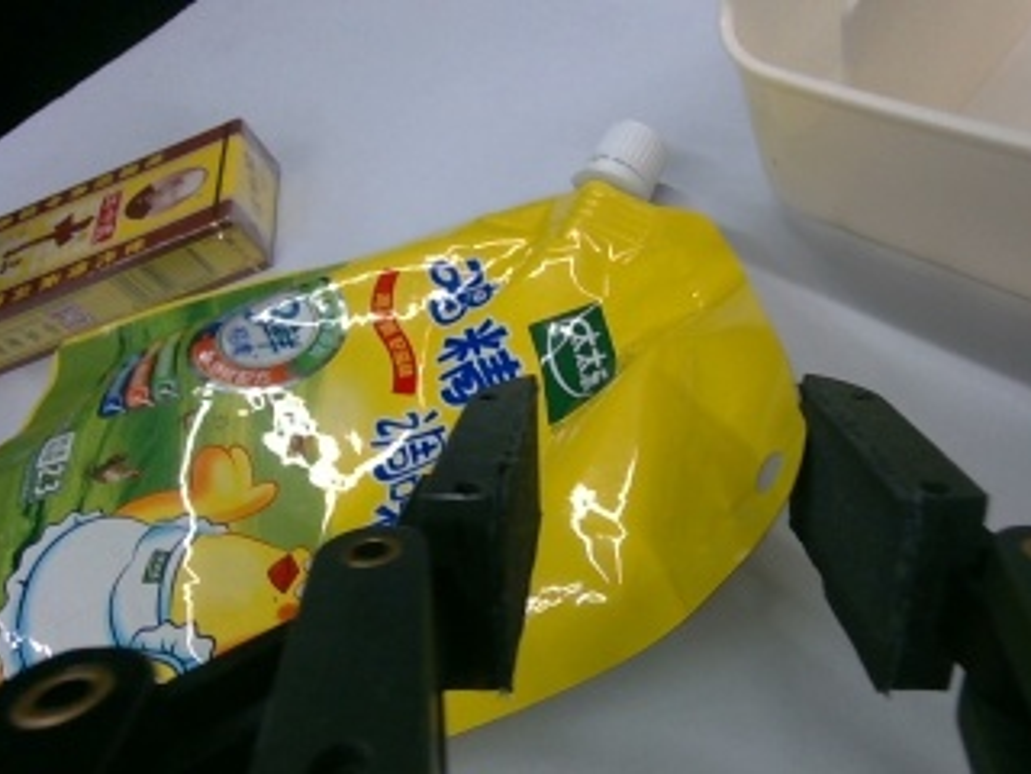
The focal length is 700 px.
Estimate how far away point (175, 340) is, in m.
0.187
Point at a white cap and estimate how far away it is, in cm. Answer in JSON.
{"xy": [626, 162], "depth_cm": 19.0}
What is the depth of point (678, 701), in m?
0.131
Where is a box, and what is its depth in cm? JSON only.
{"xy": [156, 233], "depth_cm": 22.9}
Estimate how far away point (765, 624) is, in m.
0.134
